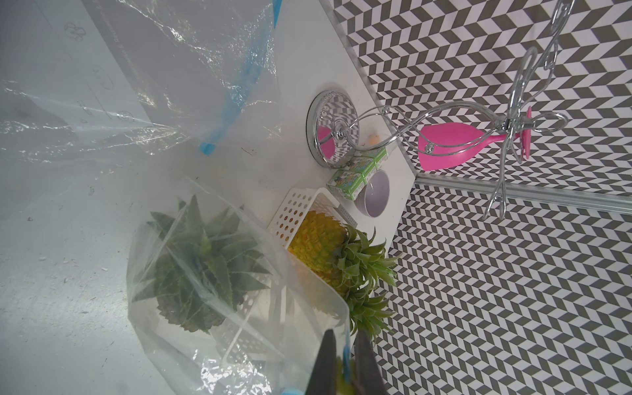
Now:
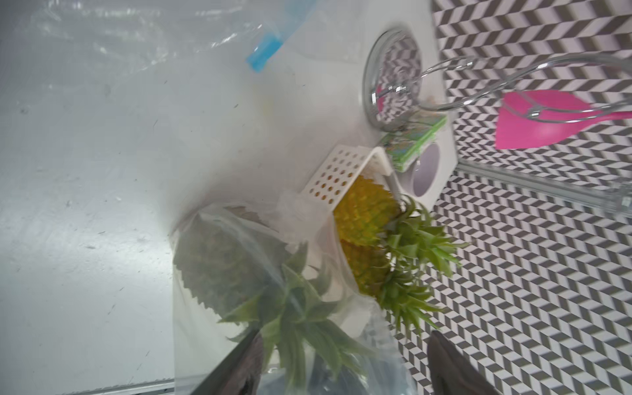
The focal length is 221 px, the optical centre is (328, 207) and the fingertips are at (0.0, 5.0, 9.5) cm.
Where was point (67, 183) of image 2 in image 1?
[63, 265]
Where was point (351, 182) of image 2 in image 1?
[302, 221]
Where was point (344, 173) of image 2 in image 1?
[296, 213]
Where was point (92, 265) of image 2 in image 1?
[87, 327]
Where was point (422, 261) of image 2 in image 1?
[368, 277]
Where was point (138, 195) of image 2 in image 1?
[121, 263]
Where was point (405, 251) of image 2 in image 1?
[350, 271]
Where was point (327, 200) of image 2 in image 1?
[284, 238]
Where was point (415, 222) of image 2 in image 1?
[354, 246]
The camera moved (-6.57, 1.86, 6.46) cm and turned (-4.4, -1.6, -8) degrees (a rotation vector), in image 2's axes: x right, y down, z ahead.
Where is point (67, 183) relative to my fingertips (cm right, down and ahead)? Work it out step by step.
In image 1: (63, 265)
Lens distortion: small, but non-square pixels can throw off triangulation
Estimated depth ≈ 18.9 cm
Right of the camera ≈ -22.5 cm
Down from the camera ≈ -2.0 cm
Offset = (right, down, depth) − fingertips = (-22.5, -2.0, 18.9) − (0.0, 5.0, 9.5) = (-22.5, -7.0, 9.4) cm
Between the fingers? no
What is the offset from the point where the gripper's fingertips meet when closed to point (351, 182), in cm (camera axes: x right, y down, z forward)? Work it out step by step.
In image 1: (302, 221)
Lens distortion: small
Corrected for the turn = (302, 221) rotated by (4.4, 1.6, 8) degrees = (308, 201)
Shift in x = 308 − 351 = -43 px
Pixels from centre = 308 − 328 = -20 px
Depth = (focal length × move right − pixels from centre × move ahead) / shift = (221 × (-6.57) − (-20) × 6.46) / (-43) = (-1451.97 − (-129.2)) / (-43) = -1322.77 / (-43) = 30.8 cm
Right of the camera ≈ 3.2 cm
Down from the camera ≈ -3.2 cm
Offset = (right, down, depth) − fingertips = (3.2, -3.2, 30.8) − (0.0, 5.0, 9.5) = (3.2, -8.2, 21.3) cm
Between the fingers? no
